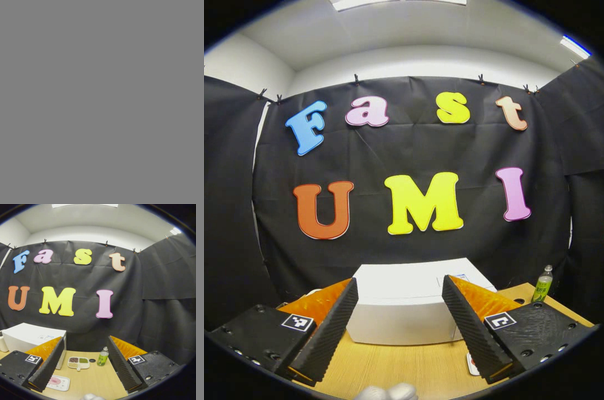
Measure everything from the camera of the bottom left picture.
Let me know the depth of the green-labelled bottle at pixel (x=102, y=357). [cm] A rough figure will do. about 48cm
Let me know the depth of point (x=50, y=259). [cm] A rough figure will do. about 75cm
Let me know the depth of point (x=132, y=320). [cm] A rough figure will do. about 90cm
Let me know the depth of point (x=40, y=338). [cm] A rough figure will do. about 40cm
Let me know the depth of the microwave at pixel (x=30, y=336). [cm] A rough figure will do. about 39cm
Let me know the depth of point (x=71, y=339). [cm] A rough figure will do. about 79cm
